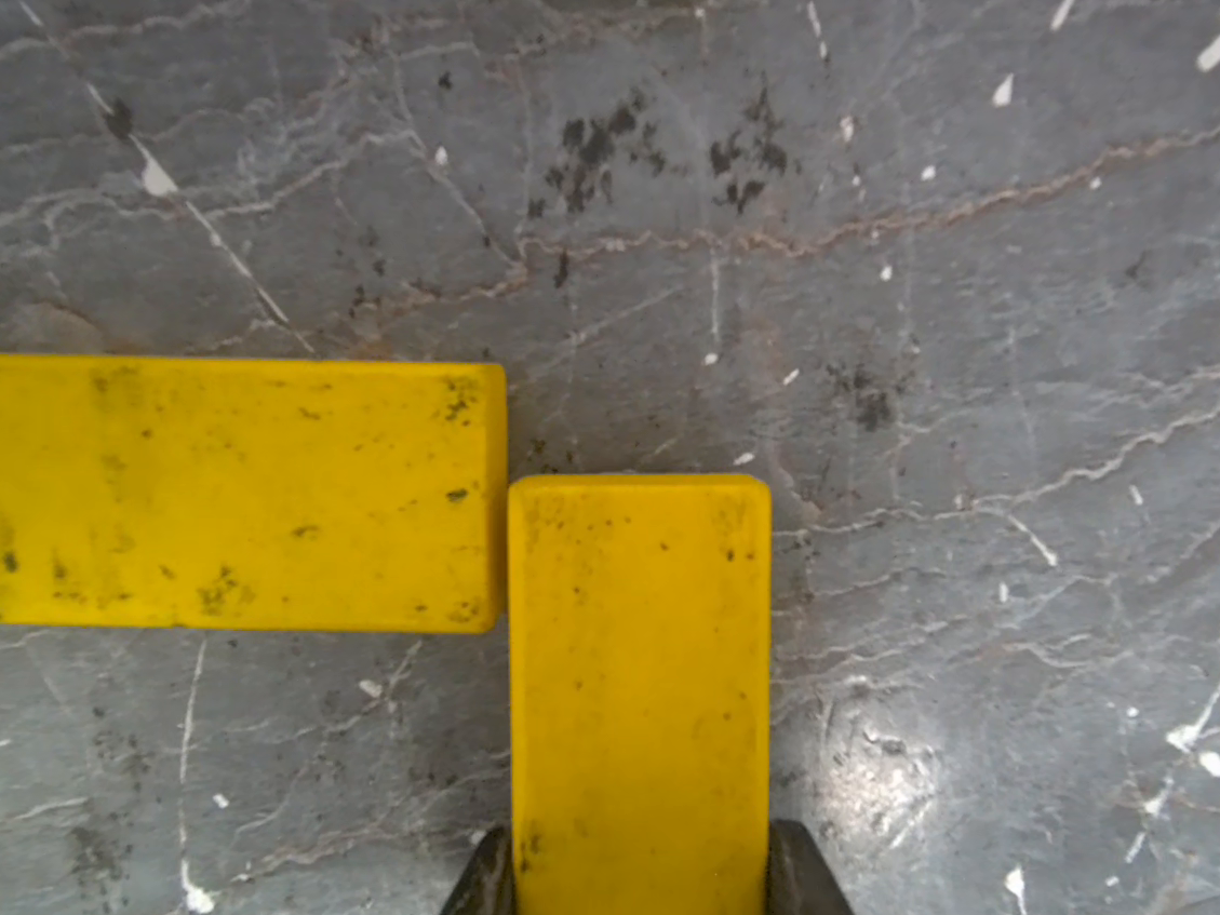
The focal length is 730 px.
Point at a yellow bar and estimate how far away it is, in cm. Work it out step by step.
Position in the image: (640, 662)
Endpoints: (513, 812), (767, 812)
Span in the image = 767 - 513 = 254 px
Real span ≈ 2.9 cm
Depth = focal length · real span / span in the image = 730 · 2.9 / 254 = 8.3 cm
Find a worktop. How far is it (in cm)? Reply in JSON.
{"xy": [1182, 413], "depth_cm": 9.6}
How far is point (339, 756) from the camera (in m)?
0.102
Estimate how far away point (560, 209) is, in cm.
9.2
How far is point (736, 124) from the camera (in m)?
0.091
